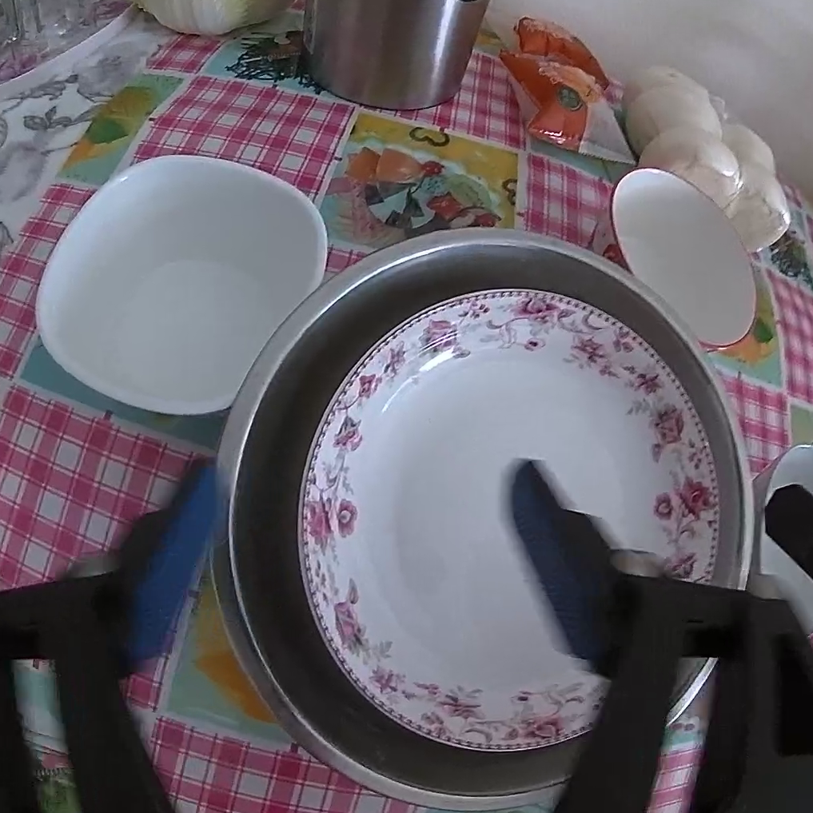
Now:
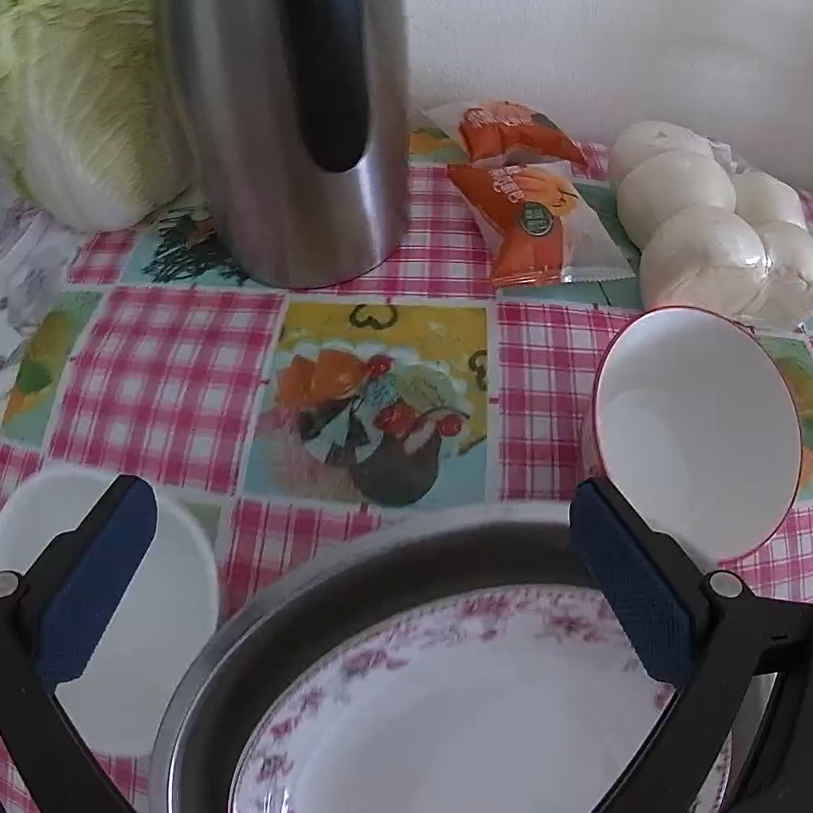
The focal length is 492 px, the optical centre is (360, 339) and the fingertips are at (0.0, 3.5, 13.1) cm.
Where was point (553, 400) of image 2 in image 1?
[564, 227]
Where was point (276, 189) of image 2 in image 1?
[376, 26]
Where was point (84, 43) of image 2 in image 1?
out of view
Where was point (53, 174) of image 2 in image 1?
out of view
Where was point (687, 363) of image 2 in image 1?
[673, 221]
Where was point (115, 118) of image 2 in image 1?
out of view
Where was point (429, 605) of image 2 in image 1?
[500, 290]
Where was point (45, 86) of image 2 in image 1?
out of view
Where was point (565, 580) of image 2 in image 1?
[595, 305]
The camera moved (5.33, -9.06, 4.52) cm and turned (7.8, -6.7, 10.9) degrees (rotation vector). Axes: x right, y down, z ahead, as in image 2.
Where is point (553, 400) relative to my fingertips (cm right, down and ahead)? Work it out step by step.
In image 1: (564, 227)
Lens distortion: too large to triangulate
Estimated depth ≈ 23.6 cm
Right of the camera ≈ 9.8 cm
Down from the camera ≈ 3.1 cm
From the fingertips = (right, down, depth) − fingertips = (9.8, 3.1, 23.6) − (0.0, 3.5, 13.1) = (9.8, -0.4, 10.5) cm
Would closing now pinch that exact spot? no
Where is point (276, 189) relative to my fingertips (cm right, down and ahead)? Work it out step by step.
In image 1: (376, 26)
Lens distortion: noticeable, but triangulation still works here
Without the rotation = (376, 26) rotated by (-7.8, 6.7, -10.9) degrees = (381, 109)
Disparity in x = 381 − 276 = 105 px
Pixels from centre = 381 − 360 = 21 px
Depth = (focal length × move right − pixels from centre × move ahead) / disparity = (492 × 5.33 − 21 × 4.52) / 105 = (2622.36 − 94.92) / 105 = 2527.44 / 105 = 24.1 cm
Right of the camera ≈ -4.2 cm
Down from the camera ≈ -7.7 cm
From the fingertips = (right, down, depth) − fingertips = (-4.2, -7.7, 24.1) − (0.0, 3.5, 13.1) = (-4.2, -11.2, 11.0) cm
Would closing now pinch that exact spot? no
